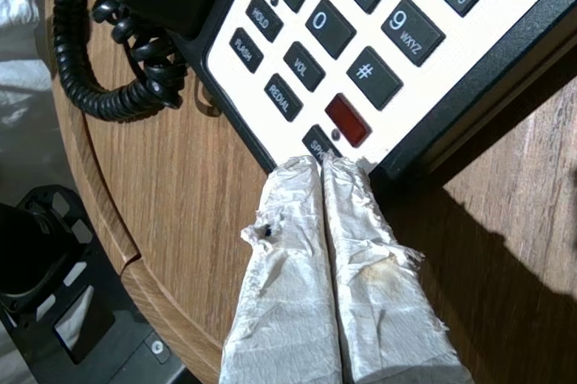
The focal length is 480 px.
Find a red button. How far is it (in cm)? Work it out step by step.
Location: (346, 119)
Opposite edges: (331, 101), (363, 140)
Size in the image = √((363 - 331)² + (140 - 101)²) = 50 px
True size ≈ 1.5 cm
Depth = focal length · true size / size in the image = 480 · 1.5 / 50 = 14.4 cm
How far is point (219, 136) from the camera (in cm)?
21.0
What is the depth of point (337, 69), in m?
0.132
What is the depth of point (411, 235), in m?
0.162
